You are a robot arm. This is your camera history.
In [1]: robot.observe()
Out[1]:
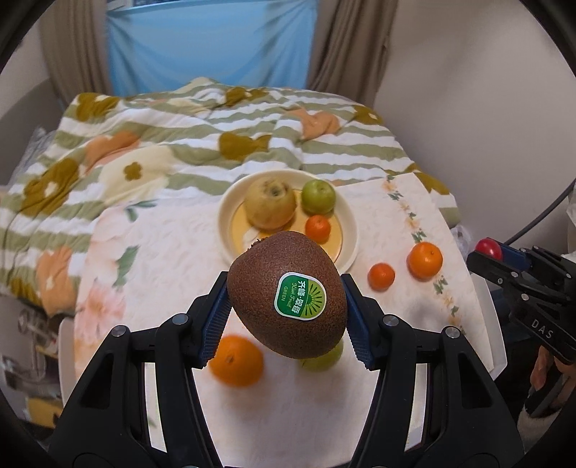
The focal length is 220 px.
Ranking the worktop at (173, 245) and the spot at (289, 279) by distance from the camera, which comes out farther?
worktop at (173, 245)
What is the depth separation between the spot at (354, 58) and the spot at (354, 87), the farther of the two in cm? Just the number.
17
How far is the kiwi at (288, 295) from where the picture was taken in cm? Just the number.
8
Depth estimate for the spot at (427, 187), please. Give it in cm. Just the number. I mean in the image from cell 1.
58
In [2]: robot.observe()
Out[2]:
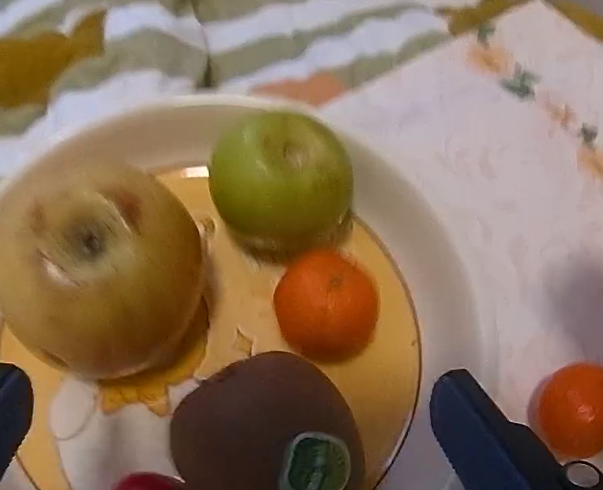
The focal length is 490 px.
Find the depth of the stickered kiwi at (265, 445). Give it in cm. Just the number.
11
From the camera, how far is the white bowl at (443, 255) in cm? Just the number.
17
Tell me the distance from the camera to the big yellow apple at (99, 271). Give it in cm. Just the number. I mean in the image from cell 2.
13
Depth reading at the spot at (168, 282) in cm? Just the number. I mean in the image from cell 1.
25
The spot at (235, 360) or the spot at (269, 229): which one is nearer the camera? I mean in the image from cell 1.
spot at (235, 360)
